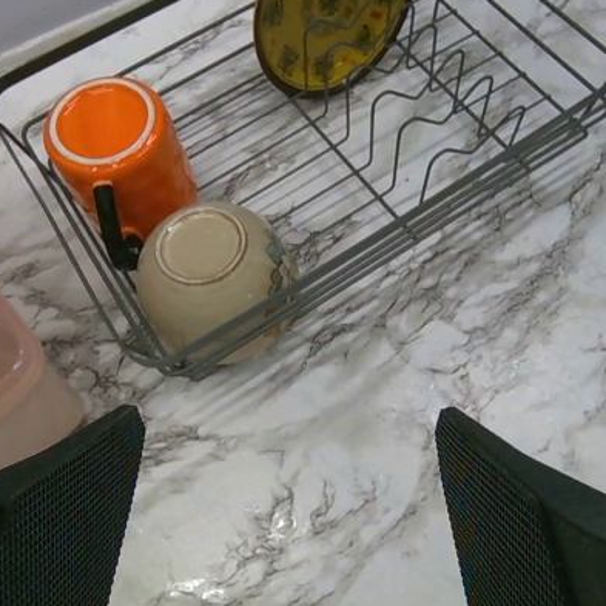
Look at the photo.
In the comparison of the small white bowl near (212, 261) and the yellow-brown plate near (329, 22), the gripper's nearest is the small white bowl.
